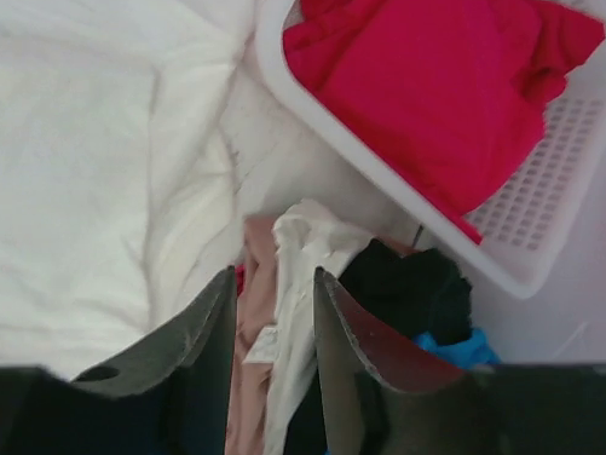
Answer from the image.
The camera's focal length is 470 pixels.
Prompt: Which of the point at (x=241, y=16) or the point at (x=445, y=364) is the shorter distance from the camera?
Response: point at (x=445, y=364)

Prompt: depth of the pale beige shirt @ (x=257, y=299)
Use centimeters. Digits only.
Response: 33.6

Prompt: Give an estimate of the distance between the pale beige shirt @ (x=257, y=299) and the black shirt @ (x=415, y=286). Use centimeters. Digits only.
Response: 11.1

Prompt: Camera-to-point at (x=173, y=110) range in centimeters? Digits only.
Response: 30.2

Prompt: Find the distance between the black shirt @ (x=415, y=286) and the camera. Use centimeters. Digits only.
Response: 29.5

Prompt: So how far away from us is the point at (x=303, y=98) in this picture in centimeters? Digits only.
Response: 24.8

